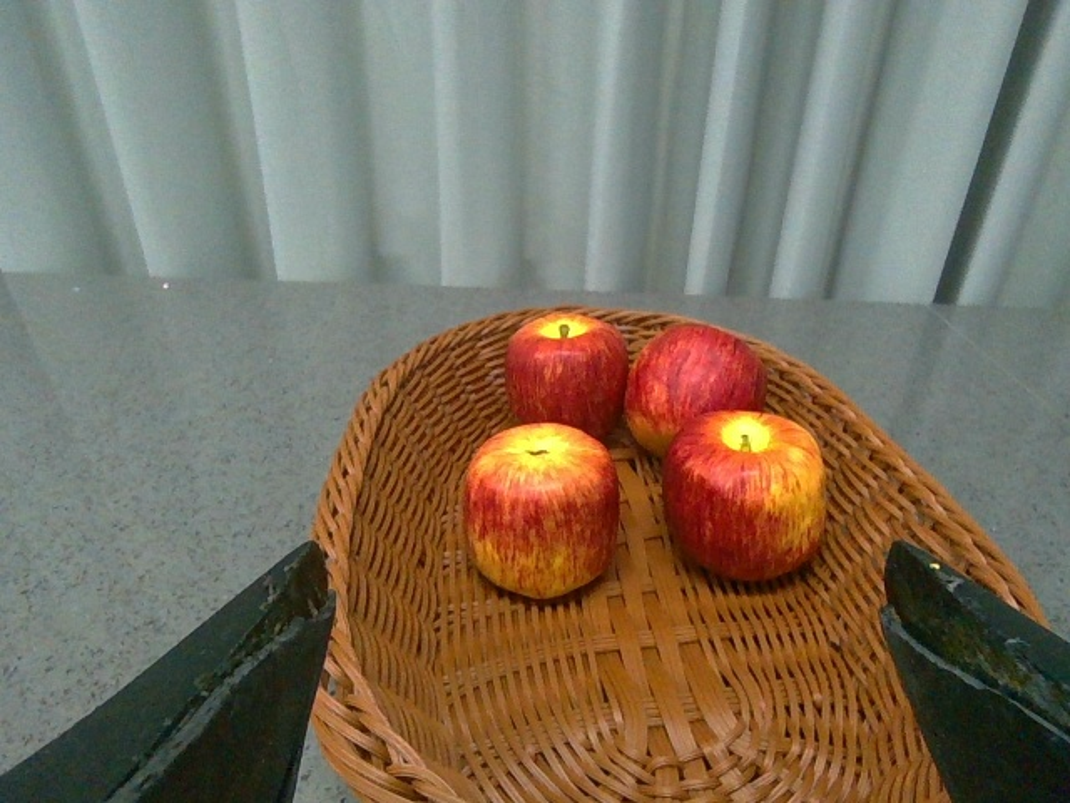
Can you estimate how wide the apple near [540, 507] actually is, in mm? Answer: 63
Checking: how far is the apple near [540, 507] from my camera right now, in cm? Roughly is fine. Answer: 25
